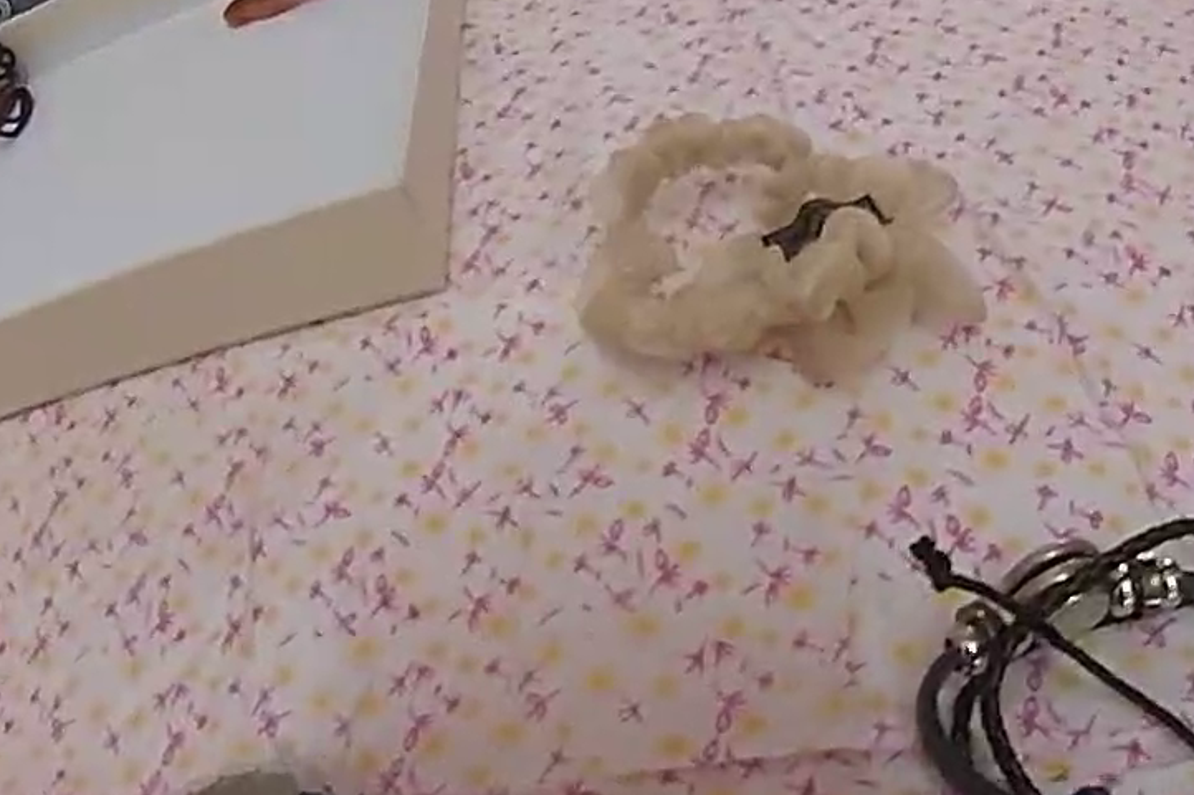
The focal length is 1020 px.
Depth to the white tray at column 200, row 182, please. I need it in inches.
11 in

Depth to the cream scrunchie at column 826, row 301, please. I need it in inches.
8 in

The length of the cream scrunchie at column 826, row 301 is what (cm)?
8 cm

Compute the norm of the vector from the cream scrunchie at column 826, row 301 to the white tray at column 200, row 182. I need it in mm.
218 mm

